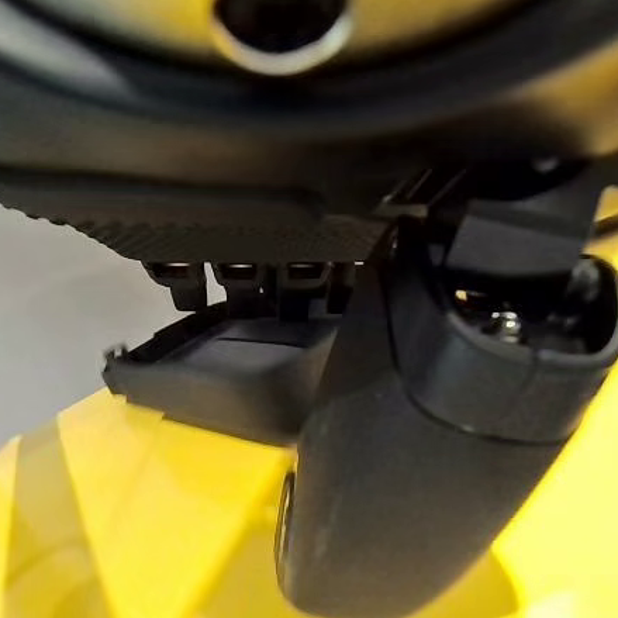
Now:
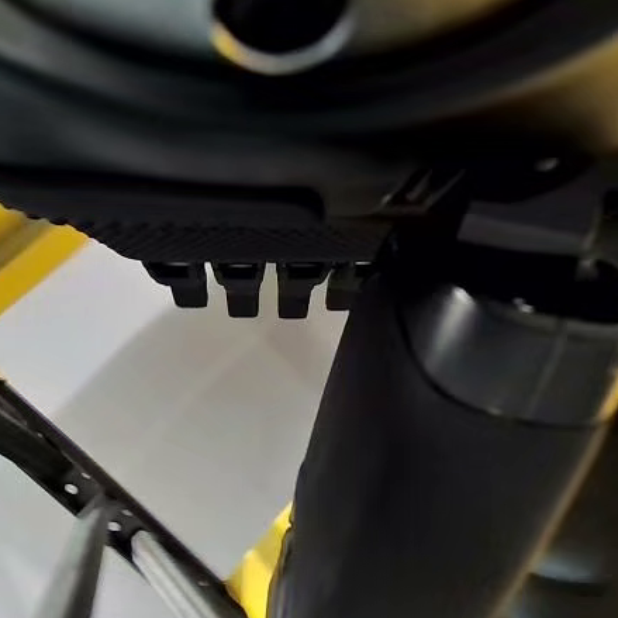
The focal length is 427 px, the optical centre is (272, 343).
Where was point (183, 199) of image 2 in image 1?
on the gripper
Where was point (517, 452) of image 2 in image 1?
on the gripper
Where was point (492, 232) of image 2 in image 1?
on the gripper
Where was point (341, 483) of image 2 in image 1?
on the gripper
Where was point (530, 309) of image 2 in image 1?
on the gripper
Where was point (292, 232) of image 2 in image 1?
on the gripper
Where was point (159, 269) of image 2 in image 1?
on the gripper
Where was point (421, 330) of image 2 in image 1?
on the gripper
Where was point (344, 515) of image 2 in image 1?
on the gripper
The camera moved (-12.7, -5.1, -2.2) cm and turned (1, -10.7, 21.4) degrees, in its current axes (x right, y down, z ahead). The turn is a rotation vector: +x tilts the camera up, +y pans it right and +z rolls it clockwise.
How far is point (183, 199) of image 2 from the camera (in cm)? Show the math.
Match in image 1: it moves with the camera, so can't triangulate
Depth by eye ≈ 6.0 cm
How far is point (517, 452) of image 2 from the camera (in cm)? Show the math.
Match in image 1: it moves with the camera, so can't triangulate
Depth by eye ≈ 6.0 cm
